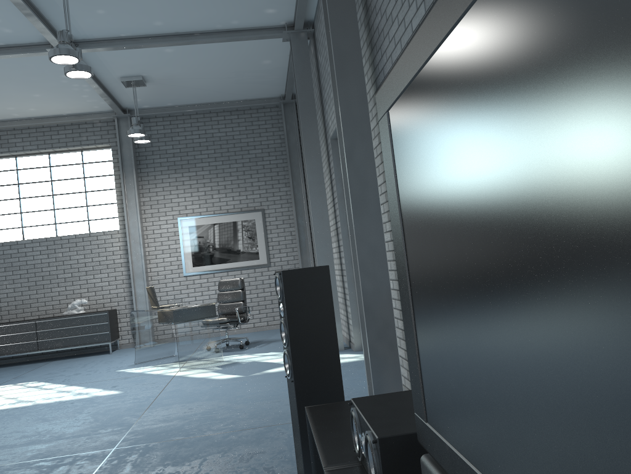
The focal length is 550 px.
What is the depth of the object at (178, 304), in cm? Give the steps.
Edges: (166, 305), (188, 302)
True span ≈ 26.4 cm
Apparent span = √((188 − 166)² + (305 − 302)²) = 22 px
Distance = focal length × true span / apparent span = 550 × 26.4 / 22 = 660.0 cm
